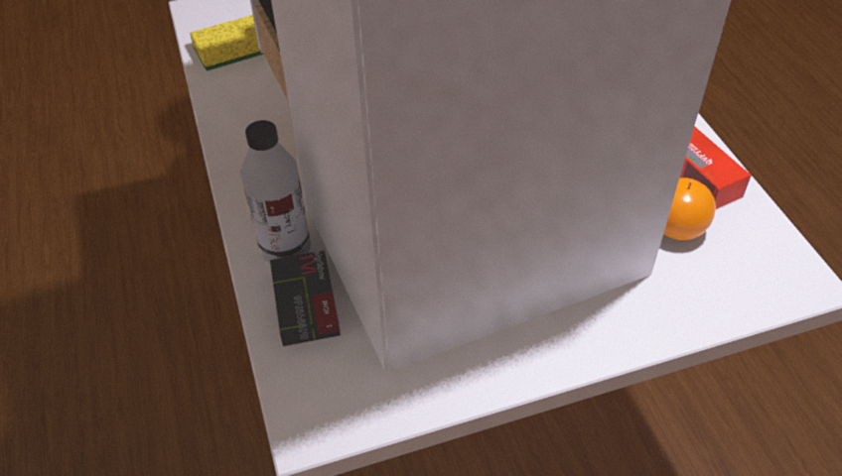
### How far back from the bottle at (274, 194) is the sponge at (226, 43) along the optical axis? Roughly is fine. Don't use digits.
thirty-one centimetres

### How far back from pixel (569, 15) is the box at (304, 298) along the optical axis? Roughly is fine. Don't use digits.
twenty-six centimetres

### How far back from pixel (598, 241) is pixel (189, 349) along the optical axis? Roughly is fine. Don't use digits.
seventy-seven centimetres

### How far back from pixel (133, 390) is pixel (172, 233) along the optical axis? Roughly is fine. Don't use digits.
twenty-five centimetres

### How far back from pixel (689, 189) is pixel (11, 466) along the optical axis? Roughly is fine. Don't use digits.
fifty-four centimetres

